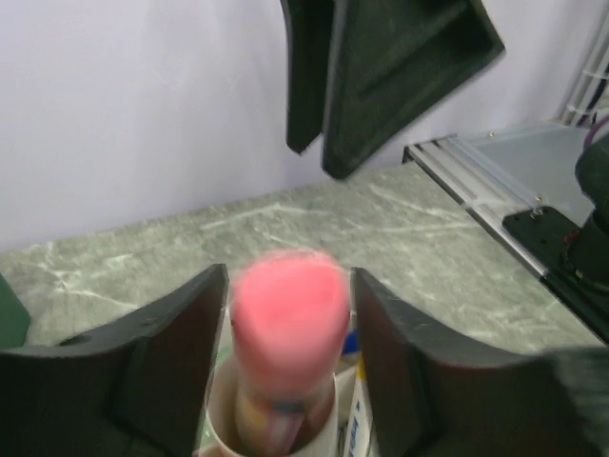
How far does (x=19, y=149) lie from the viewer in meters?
0.393

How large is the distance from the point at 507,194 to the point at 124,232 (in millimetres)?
474

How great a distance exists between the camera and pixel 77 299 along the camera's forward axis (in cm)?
37.1

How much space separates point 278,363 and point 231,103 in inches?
14.73

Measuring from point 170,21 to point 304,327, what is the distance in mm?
367

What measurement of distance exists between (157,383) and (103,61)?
0.389 m

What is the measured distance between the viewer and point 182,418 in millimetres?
99

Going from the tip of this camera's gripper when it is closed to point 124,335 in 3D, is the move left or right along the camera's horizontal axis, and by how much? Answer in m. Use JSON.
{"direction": "left", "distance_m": 0.032}

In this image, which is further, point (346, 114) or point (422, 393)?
point (346, 114)

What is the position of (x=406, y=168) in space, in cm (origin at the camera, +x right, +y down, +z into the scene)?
(14.5, -8.7, 52.3)

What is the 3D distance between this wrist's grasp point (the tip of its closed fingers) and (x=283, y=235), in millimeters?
280

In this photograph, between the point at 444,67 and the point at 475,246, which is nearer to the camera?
the point at 444,67

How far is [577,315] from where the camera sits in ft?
1.103

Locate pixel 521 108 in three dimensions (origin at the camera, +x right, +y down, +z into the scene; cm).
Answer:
(34.6, -19.4, 58.3)

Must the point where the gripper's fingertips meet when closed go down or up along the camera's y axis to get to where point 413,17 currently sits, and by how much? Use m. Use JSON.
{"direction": "up", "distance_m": 0.097}

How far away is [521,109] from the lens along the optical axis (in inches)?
23.06

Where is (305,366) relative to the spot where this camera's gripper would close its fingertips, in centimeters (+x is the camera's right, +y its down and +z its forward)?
(0.7, 2.6, -2.9)

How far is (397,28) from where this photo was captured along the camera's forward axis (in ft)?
0.452

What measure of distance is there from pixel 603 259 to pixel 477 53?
11.32 inches

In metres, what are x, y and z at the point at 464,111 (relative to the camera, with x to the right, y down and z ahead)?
(0.243, -0.179, 0.557)

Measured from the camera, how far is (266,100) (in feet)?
1.453

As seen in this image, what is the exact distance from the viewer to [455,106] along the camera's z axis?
0.547 metres

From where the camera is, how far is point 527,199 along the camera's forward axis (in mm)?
453

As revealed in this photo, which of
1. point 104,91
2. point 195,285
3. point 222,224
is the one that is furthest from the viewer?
point 222,224

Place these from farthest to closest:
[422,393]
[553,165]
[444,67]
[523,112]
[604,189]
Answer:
[523,112] > [553,165] > [604,189] > [444,67] > [422,393]

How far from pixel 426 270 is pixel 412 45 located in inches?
10.95

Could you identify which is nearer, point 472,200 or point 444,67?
point 444,67
